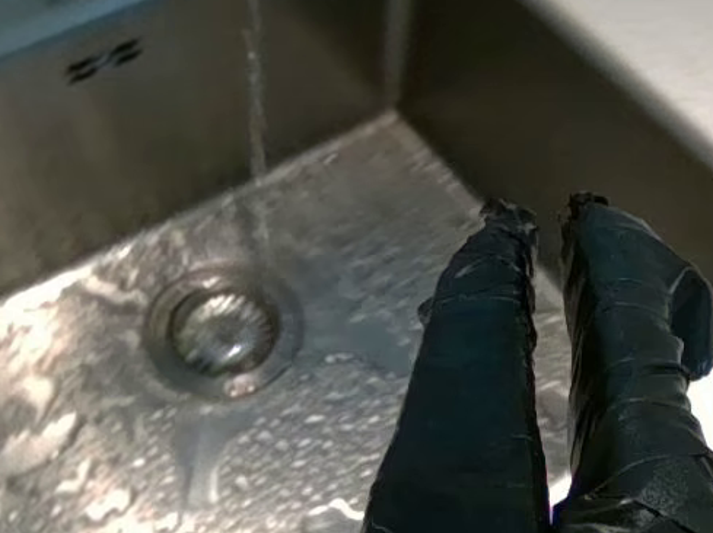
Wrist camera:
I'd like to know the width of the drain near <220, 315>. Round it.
0.11 m
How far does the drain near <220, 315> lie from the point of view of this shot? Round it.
0.71 m
